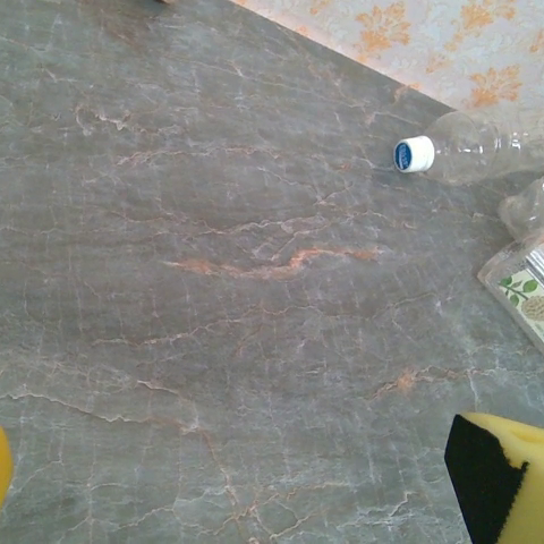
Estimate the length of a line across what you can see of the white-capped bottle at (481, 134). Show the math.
Actual size ~ 6.2 cm
Edges: (478, 109), (488, 177)
Apparent size = sqrt((488 - 478)**2 + (177 - 109)**2) = 69 px
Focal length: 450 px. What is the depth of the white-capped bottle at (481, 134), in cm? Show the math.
Distance = focal length * actual size / apparent size = 450 * 6.2 / 69 = 40.4 cm
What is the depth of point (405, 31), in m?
0.45
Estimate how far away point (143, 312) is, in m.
0.27
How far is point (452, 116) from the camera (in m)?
0.39
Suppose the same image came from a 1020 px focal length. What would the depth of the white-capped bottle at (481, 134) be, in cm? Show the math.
Distance = focal length * actual size / apparent size = 1020 * 6.2 / 69 = 91.7 cm
